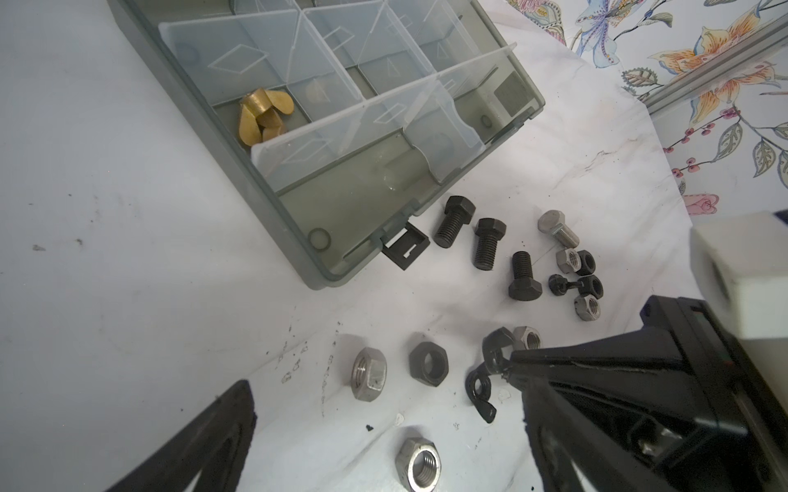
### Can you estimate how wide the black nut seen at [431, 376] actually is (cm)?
Roughly 2.7 centimeters.

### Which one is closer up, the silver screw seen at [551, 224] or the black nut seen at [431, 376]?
The black nut is in front.

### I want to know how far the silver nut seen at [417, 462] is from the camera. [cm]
I'd estimate 16.4 centimeters.

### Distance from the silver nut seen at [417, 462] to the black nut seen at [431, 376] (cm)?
Just about 4.5 centimeters.

